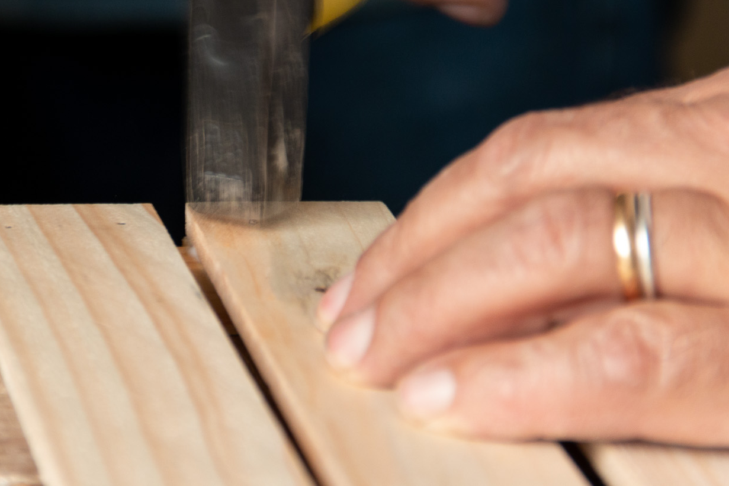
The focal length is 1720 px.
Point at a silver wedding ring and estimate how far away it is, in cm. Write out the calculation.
Location: (634, 245)
Opposite edges: (629, 193), (638, 299)
Size in pixels = √((638 − 629)² + (299 − 193)²) = 106 px
Actual size ≈ 2.2 cm
Distance from the camera = focal length × actual size / size in pixels = 1720 × 2.2 / 106 = 35.7 cm
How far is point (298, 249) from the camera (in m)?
0.42
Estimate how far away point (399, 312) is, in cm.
36.2
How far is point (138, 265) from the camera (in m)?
0.41
